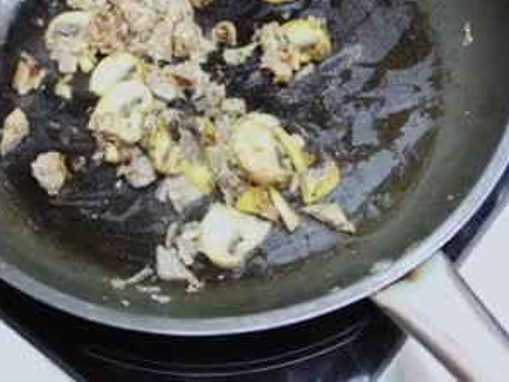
| the mushroom slice @ 230,235 width, estimated (mm) | 34 |
| physical length of the cooked meat piece @ 71,41 (mm) | 31 |
| the mushroom slice @ 230,235 camera range (mm) | 757 |
| the cooked meat piece @ 71,41 measured width (mm) | 20 |
| depth reading for the cooked meat piece @ 71,41 (mm) | 823 |
